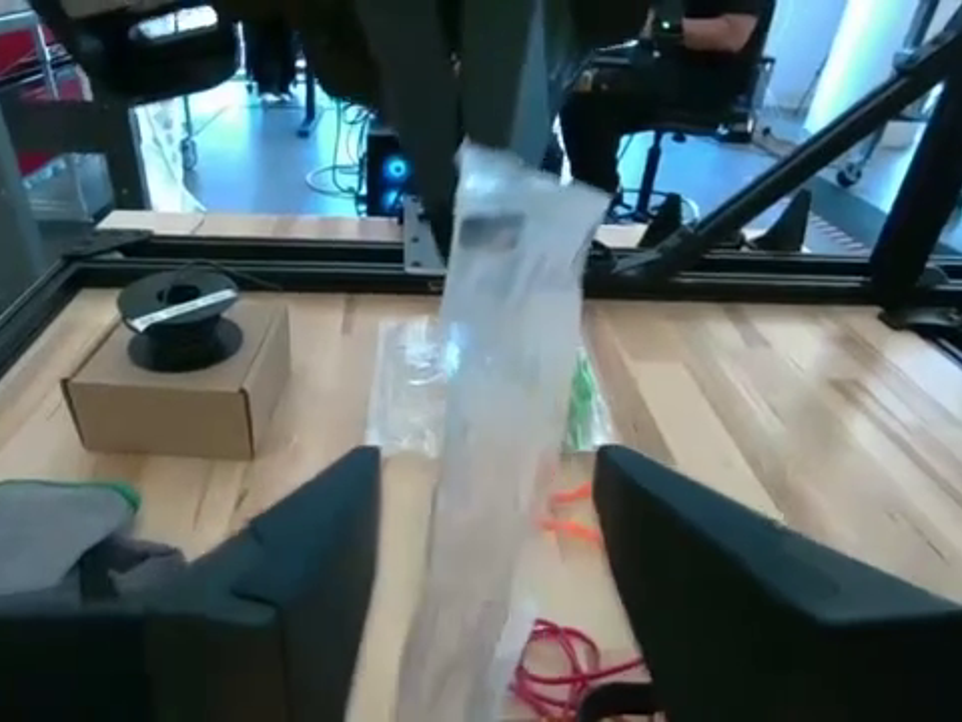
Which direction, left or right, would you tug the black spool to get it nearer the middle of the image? Right
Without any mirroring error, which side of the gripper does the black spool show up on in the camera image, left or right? Left
